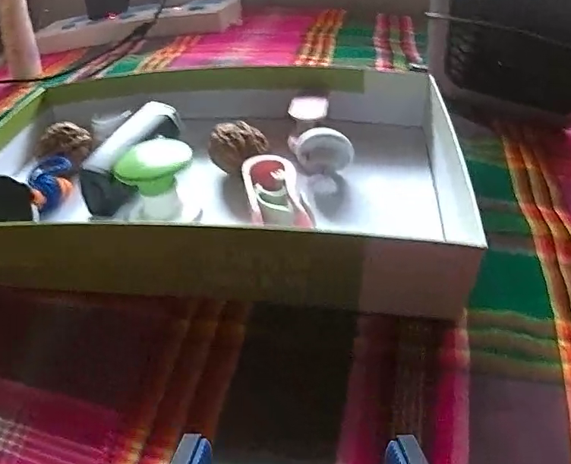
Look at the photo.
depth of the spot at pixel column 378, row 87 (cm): 25.2
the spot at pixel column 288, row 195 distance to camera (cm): 18.7
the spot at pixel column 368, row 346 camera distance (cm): 15.0
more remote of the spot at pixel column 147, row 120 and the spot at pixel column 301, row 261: spot at pixel column 147, row 120
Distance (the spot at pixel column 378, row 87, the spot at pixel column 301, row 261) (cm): 14.7
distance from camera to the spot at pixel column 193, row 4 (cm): 47.6
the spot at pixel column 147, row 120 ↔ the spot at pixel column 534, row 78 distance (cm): 22.9
